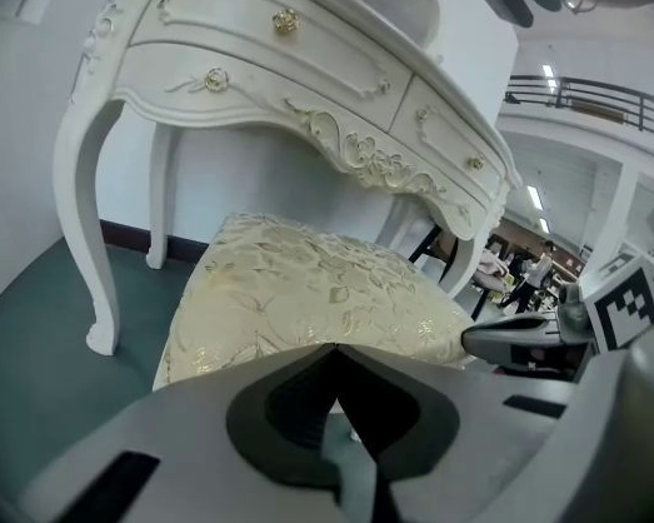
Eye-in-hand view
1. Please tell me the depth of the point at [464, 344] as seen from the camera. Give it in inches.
7 inches.
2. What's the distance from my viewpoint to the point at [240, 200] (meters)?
0.65 meters.
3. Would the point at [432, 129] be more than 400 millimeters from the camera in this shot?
Nope.
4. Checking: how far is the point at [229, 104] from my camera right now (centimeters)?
17 centimeters.
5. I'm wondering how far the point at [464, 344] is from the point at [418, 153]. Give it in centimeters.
31 centimeters.
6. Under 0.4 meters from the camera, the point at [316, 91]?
Yep.
